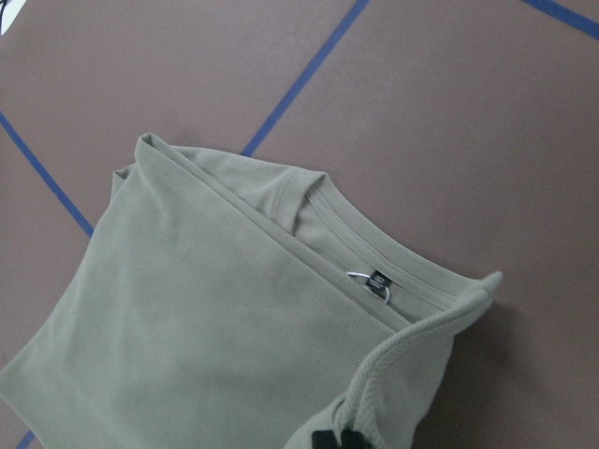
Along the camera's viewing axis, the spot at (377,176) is thirteen inches out.
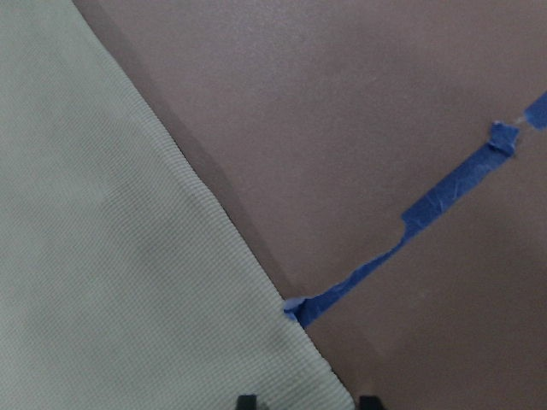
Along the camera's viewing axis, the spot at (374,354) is six inches out.
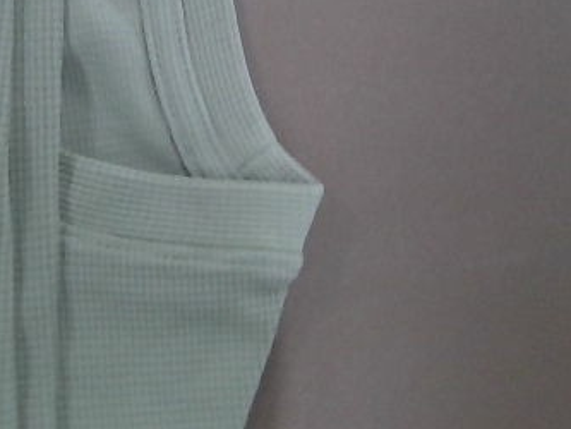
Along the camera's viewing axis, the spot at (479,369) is nine inches out.
